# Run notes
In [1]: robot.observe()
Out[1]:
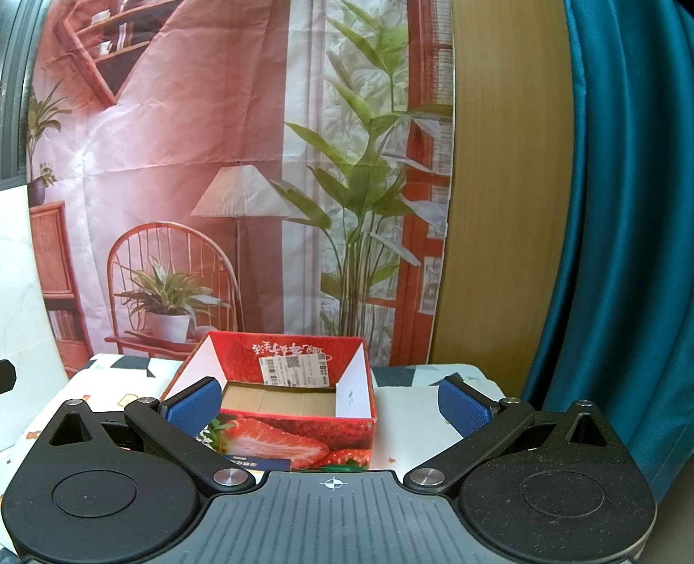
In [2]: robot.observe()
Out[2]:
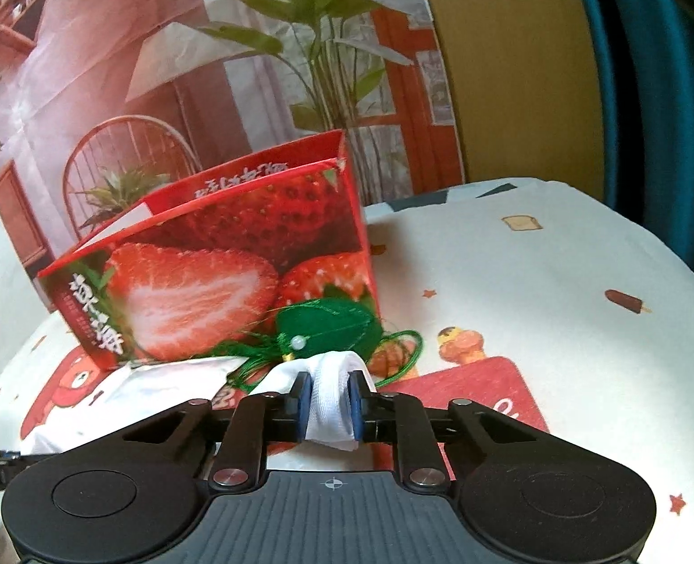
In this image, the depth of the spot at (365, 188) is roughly 64 centimeters.
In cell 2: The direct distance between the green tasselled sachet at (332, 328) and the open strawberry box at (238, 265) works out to 8 centimeters.
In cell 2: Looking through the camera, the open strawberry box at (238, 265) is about 22 centimeters away.
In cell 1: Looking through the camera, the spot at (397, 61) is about 66 centimeters away.
